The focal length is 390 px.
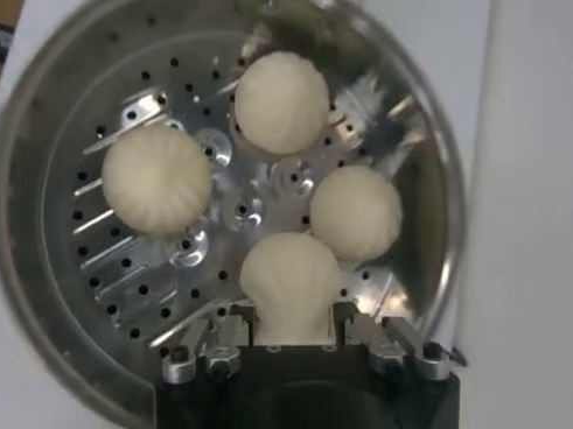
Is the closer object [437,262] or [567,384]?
[437,262]

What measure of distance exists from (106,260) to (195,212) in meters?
0.072

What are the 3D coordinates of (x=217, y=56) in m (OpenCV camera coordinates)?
(-0.055, -0.125, 0.305)

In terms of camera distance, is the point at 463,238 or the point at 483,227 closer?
the point at 463,238

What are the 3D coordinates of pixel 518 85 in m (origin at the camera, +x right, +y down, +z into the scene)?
(0.296, -0.164, 0.500)

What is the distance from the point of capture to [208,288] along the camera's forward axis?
0.932 feet

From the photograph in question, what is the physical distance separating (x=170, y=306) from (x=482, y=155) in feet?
1.399

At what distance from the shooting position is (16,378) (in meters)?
0.367

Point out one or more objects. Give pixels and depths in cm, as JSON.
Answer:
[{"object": "perforated tray", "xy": [133, 280], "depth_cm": 27.0}]

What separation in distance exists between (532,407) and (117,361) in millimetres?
458

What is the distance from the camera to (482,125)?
1.678 feet

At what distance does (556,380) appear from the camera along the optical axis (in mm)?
455

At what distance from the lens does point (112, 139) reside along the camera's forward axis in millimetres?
277

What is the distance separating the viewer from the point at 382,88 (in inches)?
11.71

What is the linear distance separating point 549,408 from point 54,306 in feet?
1.726

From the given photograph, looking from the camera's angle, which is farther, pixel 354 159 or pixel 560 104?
pixel 560 104

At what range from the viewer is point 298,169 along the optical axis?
31.5cm

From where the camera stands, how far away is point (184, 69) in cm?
29.7
